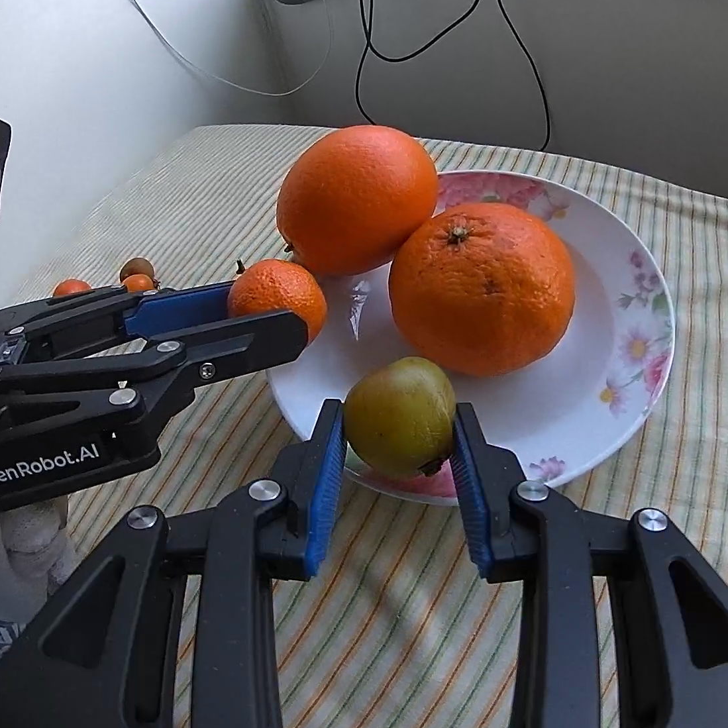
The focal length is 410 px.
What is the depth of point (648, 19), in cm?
27.4
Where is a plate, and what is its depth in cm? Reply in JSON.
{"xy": [641, 369], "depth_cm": 13.0}
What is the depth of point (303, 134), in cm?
36.0
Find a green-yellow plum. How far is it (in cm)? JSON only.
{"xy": [401, 416], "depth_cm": 10.0}
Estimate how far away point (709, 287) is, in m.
0.17
